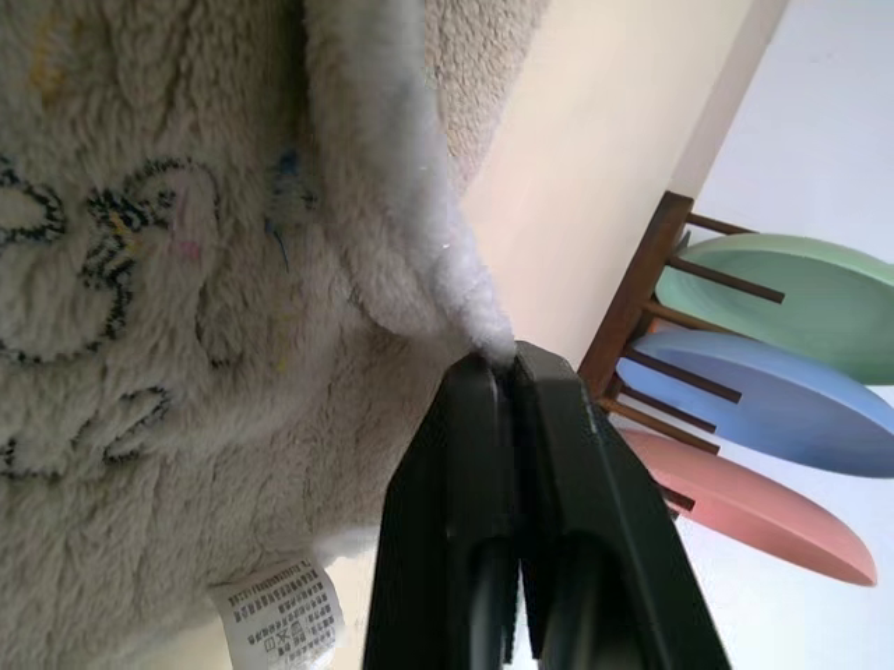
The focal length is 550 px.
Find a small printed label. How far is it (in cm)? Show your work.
Position in the image: (281, 609)
Edges: (227, 640), (339, 605)
Span in pixels = √((339 - 227)² + (640 - 605)²) = 117 px
Actual span ≈ 2.1 cm
Depth = focal length · actual span / span in pixels = 550 · 2.1 / 117 = 9.9 cm
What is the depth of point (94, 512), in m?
0.067
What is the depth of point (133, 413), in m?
0.066
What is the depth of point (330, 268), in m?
0.079
